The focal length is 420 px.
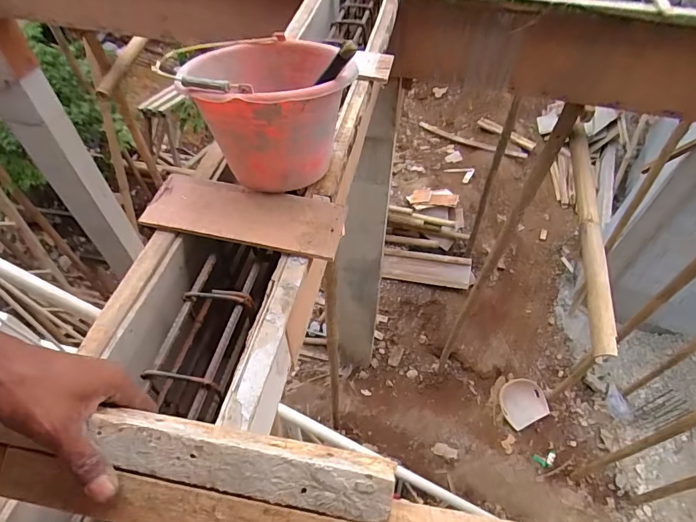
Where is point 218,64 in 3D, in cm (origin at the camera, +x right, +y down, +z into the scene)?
(-25.0, -38.0, 81.6)

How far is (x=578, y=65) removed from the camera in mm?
1464

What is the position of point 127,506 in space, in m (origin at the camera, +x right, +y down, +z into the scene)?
(-0.170, 0.189, 0.326)

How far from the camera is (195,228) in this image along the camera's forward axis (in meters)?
0.726

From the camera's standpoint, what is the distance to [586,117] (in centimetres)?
158.1

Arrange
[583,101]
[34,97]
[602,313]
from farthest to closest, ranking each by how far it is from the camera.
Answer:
1. [34,97]
2. [583,101]
3. [602,313]

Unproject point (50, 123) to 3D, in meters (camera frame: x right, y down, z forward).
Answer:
(-1.617, -0.746, 2.302)

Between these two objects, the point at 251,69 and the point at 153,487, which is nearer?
the point at 153,487

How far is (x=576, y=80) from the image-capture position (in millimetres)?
1514

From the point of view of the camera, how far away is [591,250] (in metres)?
1.367

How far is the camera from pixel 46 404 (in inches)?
12.54

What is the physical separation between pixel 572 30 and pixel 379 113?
2.500ft

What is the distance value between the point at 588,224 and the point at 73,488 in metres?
1.503

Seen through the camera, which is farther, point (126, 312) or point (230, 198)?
point (230, 198)

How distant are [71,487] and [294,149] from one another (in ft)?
1.842

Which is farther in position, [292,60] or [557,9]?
[557,9]

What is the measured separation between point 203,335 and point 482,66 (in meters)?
1.408

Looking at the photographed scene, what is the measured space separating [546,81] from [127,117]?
201.7 cm

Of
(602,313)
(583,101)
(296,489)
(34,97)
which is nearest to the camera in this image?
(296,489)

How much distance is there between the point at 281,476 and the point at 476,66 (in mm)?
1630

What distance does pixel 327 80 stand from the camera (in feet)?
2.152

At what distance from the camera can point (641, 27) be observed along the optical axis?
4.216 ft

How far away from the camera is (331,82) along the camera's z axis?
65.6 centimetres
